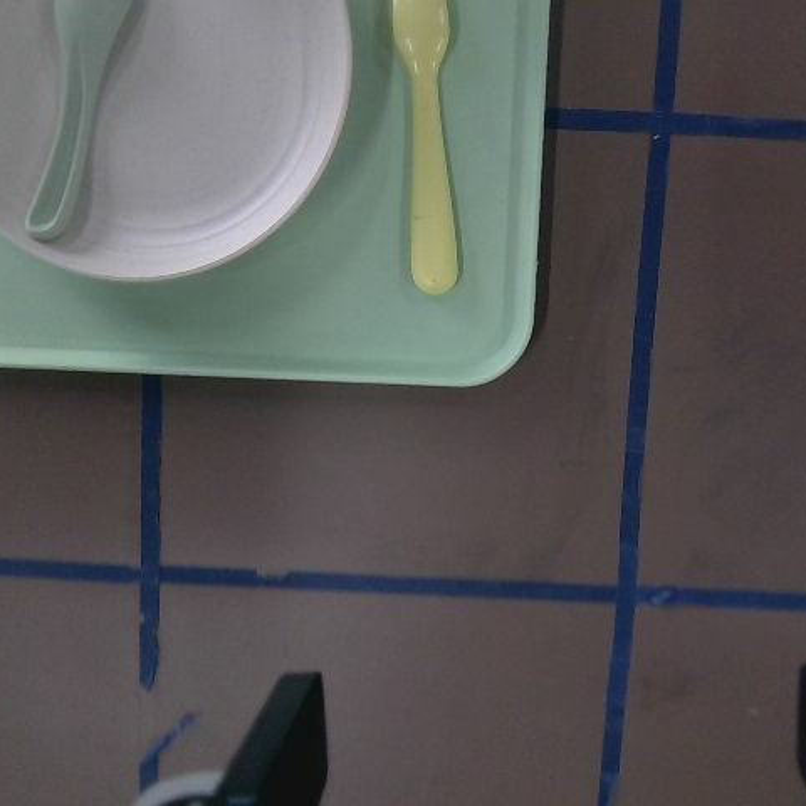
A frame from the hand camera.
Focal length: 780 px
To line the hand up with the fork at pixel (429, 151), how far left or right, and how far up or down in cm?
5cm to the left, 15cm up
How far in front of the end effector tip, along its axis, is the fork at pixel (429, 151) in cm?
~22cm
